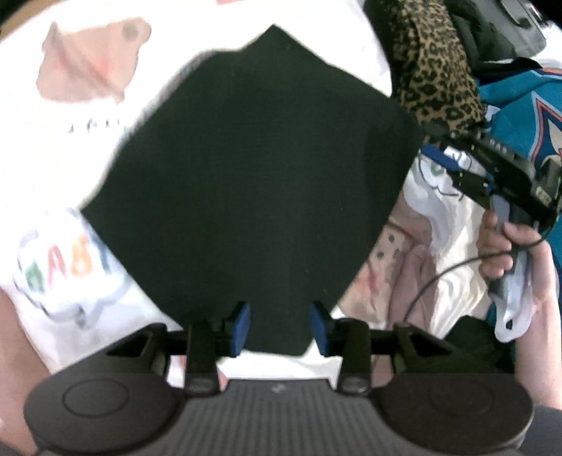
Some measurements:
### I'd like the distance from the camera to the surface at (158,241). Give it in mm. A rough figure will do.
223 millimetres.

### Can you see the black garment?
Yes.

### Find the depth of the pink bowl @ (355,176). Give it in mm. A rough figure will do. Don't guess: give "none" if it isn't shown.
none

